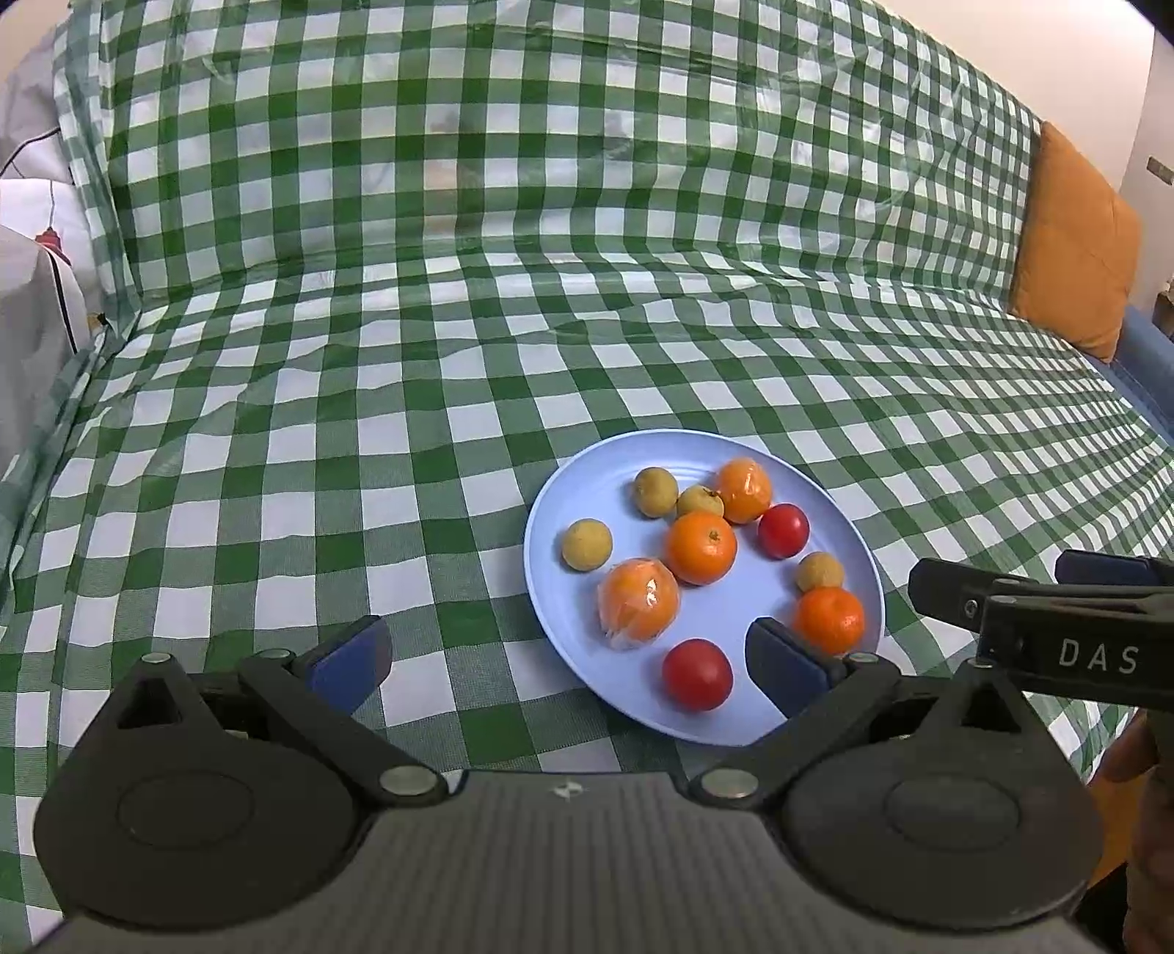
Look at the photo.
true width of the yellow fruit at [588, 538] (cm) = 2.6
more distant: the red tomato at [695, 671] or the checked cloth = checked cloth
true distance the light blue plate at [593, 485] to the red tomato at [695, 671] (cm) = 12.7
